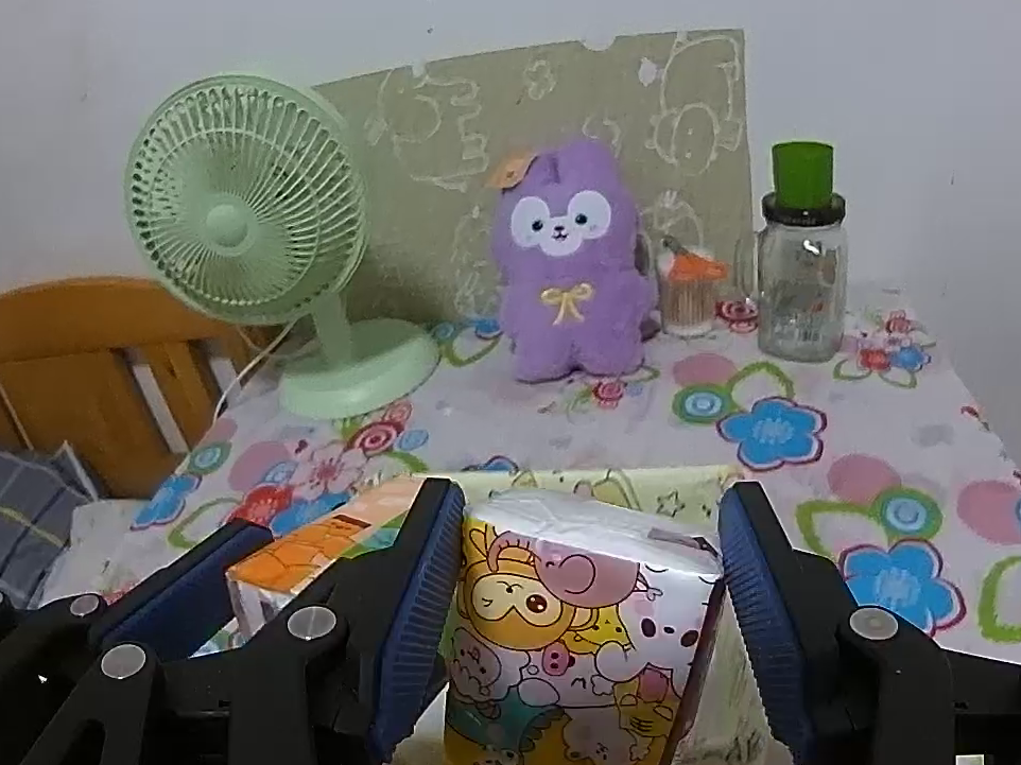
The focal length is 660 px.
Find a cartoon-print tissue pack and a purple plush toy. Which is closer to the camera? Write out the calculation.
Cartoon-print tissue pack: at (587, 608), depth: about 10.8 cm
Purple plush toy: at (575, 297), depth: about 56.3 cm
Depths: 10.8 < 56.3
Answer: cartoon-print tissue pack
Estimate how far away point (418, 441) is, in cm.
52.9
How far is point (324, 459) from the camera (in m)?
0.517
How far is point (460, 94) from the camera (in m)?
0.614
